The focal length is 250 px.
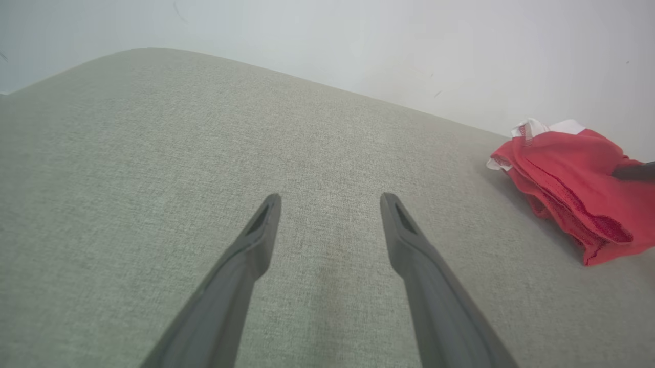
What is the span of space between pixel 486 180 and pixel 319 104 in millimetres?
220

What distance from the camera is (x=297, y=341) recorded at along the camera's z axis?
13.5 cm

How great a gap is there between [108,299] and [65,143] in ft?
0.470

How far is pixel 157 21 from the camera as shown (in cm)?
50.0

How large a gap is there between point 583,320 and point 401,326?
0.523 ft

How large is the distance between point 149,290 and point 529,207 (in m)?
0.341

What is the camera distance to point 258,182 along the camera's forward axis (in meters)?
0.196

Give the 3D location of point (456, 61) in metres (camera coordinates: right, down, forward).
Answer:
(0.282, -0.298, 0.540)

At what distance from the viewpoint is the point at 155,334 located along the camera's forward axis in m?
0.122

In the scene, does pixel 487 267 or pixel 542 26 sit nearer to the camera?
pixel 487 267

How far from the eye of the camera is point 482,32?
19.79 inches

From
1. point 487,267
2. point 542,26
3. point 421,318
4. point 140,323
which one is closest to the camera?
point 421,318

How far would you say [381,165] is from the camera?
0.247m

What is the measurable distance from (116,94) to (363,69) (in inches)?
18.36

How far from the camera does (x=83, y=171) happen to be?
0.554 feet

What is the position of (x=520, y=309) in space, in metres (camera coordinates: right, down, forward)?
(0.140, 0.084, 0.177)

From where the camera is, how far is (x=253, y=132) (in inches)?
9.41

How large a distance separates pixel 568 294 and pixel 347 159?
0.219m

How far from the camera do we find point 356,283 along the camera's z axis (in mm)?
161

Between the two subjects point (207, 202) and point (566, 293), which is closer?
point (207, 202)

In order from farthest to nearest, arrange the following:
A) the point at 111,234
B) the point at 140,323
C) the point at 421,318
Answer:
the point at 111,234 → the point at 140,323 → the point at 421,318

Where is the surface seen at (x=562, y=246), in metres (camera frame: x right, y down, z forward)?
(0.223, 0.049, 0.230)

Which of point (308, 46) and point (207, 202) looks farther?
point (308, 46)
